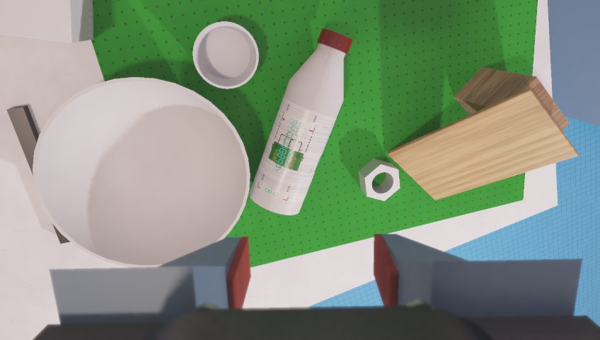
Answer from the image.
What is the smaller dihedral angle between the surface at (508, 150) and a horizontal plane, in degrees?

41

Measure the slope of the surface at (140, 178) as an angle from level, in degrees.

0

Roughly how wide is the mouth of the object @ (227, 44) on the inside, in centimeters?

5

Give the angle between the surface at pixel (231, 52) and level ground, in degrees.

0

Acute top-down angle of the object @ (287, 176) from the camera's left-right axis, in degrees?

69

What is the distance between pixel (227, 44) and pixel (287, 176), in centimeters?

13

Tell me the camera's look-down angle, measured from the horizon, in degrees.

66

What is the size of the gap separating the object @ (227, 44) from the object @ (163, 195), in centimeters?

2

